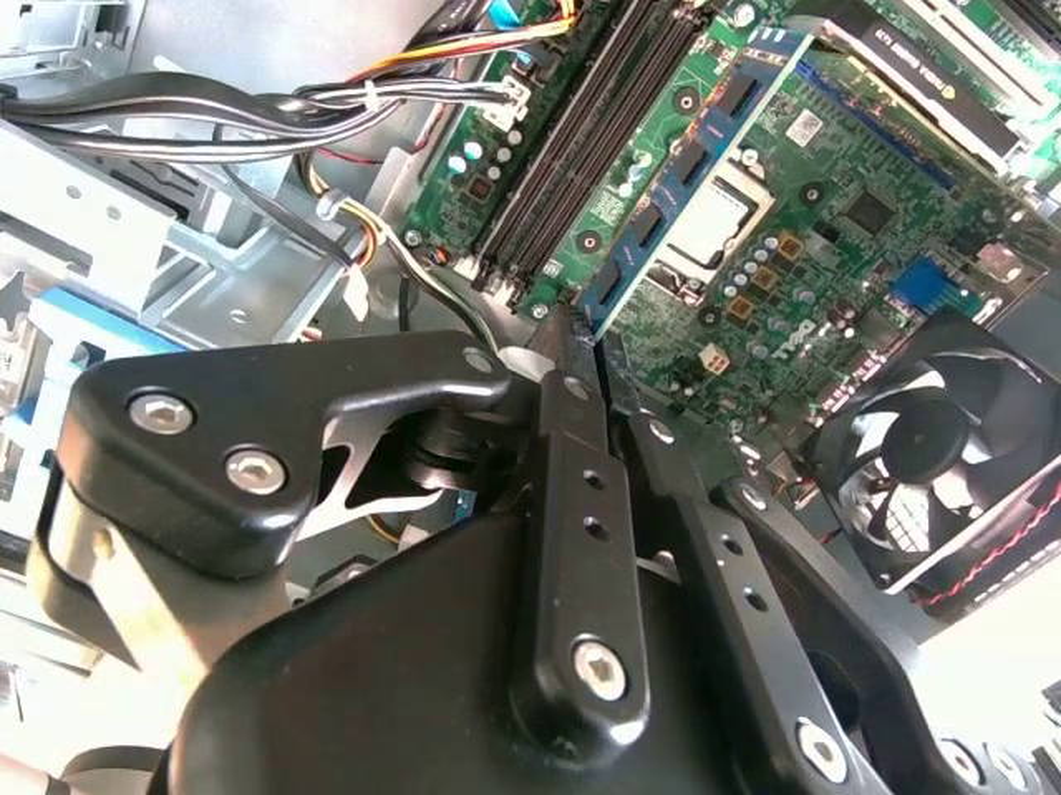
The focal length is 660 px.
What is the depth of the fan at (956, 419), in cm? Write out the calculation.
Physical size ≈ 9.2 cm
Edges: (841, 520), (1023, 361)
Apparent size = √((1023 - 841)² + (520 - 361)²) = 242 px
Distance from the camera = focal length × physical size / apparent size = 660 × 9.2 / 242 = 25.1 cm
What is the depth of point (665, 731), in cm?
7.0
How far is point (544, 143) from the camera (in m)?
0.281
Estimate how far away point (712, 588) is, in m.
0.085
